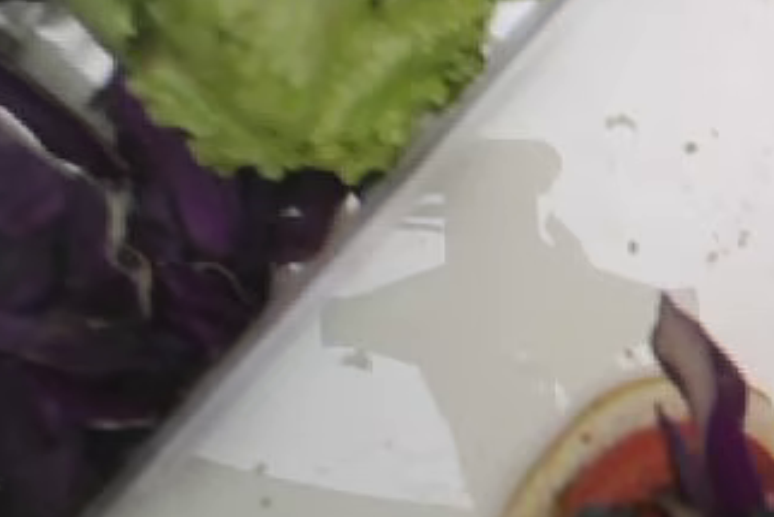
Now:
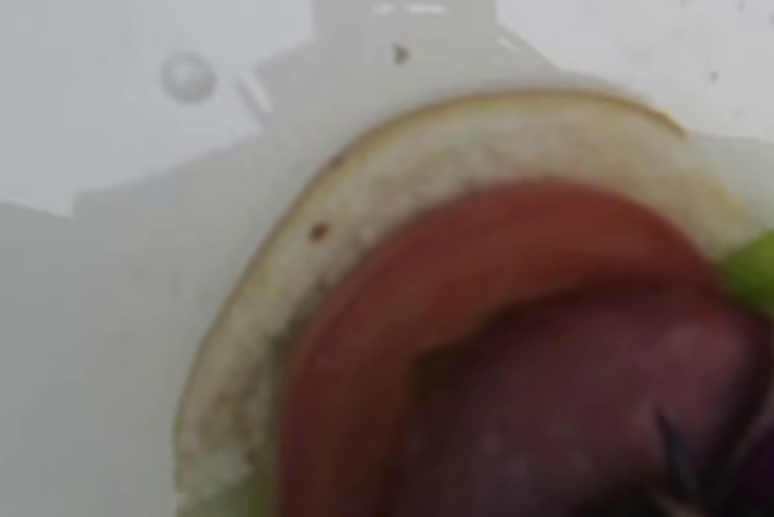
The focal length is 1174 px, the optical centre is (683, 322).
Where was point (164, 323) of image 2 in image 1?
[495, 482]
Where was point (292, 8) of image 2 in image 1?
[583, 329]
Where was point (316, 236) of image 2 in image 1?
[588, 440]
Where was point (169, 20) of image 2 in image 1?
[526, 332]
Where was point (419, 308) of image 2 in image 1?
[639, 478]
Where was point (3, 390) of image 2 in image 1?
[411, 511]
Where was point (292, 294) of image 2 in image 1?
[573, 468]
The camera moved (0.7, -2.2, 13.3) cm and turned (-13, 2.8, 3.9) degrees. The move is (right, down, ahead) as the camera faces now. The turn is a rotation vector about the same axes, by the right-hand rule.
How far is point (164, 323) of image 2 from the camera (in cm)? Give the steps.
Same point in image 1: (495, 482)
Lens distortion: small
With the camera's turn undone = (495, 482) rotated by (13, -2.8, -3.9) degrees = (439, 229)
Parallax in x = 439 − 164 = 275 px
Pixels from centre = 439 − 683 = -244 px
Depth = (focal length × move right − pixels from centre × move ahead) / parallax = (1174 × 0.7 − (-244) × 13.3) / 275 = (821.8 − (-3245.2)) / 275 = 4067 / 275 = 14.8 cm
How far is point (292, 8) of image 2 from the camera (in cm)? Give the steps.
Same point in image 1: (583, 329)
Lens distortion: small
With the camera's turn undone = (583, 329) rotated by (13, -2.8, -3.9) degrees = (513, 67)
Parallax in x = 513 − 292 = 221 px
Pixels from centre = 513 − 683 = -170 px
Depth = (focal length × move right − pixels from centre × move ahead) / parallax = (1174 × 0.7 − (-170) × 13.3) / 221 = (821.8 − (-2261)) / 221 = 3082.8 / 221 = 13.9 cm
